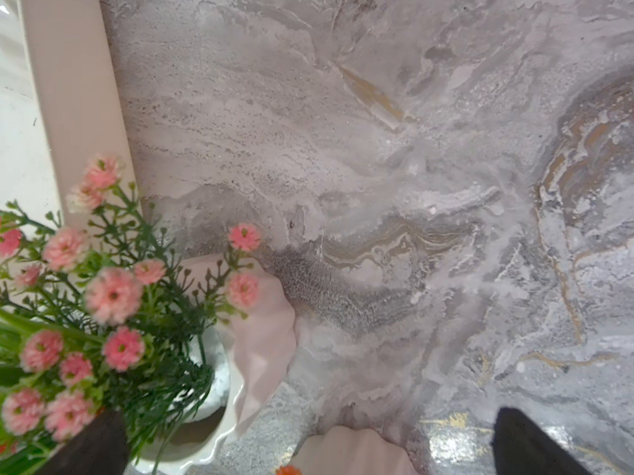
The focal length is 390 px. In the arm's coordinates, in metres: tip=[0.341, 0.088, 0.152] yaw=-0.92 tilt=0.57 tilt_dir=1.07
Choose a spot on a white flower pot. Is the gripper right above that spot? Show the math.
White flower pot: at (355, 467)
Going straight down, the gripper lands at: (366, 316)
Gap right in the image ≈ -0.001 m
Gap up in the image ≈ -0.062 m
Image right, in the arm's axes = (cos(yaw), sin(yaw)) = (cos(-0.92), sin(-0.92)) = (0.606, -0.796)
Image up, in the arm's axes = (-sin(yaw), cos(yaw)) = (0.796, 0.606)
Move = gap right × image right + gap up × image up = -0.001 × (0.606, -0.796) + (-0.062) × (0.796, 0.606) = (-0.050, -0.037) m
Goal = tip + move = (0.341, 0.088) + (-0.050, -0.037) = (0.291, 0.051) m
Distance to move = √((-0.050)² + (-0.037)²) = 0.062 m
Lined up (within 0.02 m)? 0.062 ≥ 0.02, so no
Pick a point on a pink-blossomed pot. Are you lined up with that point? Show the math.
Pink-blossomed pot: at (251, 361)
Going straight down, the gripper lands at: (366, 316)
Gap right in the image ≈ -0.045 m
Gap up in the image ≈ -0.010 m
Image right, in the arm's axes = (cos(yaw), sin(yaw)) = (cos(-0.92), sin(-0.92)) = (0.606, -0.796)
Image up, in the arm's axes = (-sin(yaw), cos(yaw)) = (0.796, 0.606)
Move = gap right × image right + gap up × image up = -0.045 × (0.606, -0.796) + (-0.010) × (0.796, 0.606) = (-0.035, 0.030) m
Goal = tip + move = (0.341, 0.088) + (-0.035, 0.030) = (0.306, 0.118) m
Distance to move = √((-0.035)² + 0.030²) = 0.046 m
Lined up (within 0.02 m)? 0.046 ≥ 0.02, so no
